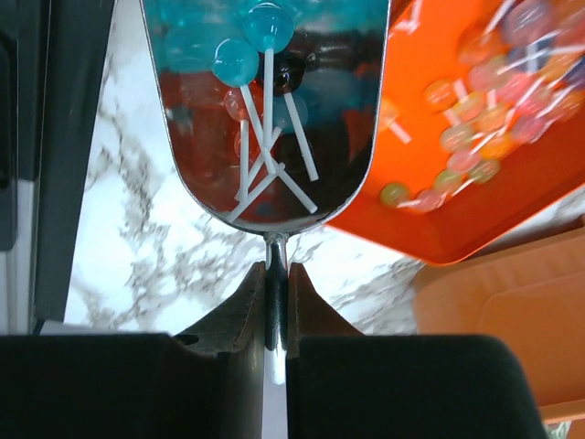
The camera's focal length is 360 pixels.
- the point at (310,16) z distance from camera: 3.9 inches
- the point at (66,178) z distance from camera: 10.5 inches
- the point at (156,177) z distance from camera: 10.5 inches
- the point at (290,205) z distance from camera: 4.7 inches
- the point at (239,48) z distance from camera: 4.0 inches
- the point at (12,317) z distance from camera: 15.9 inches
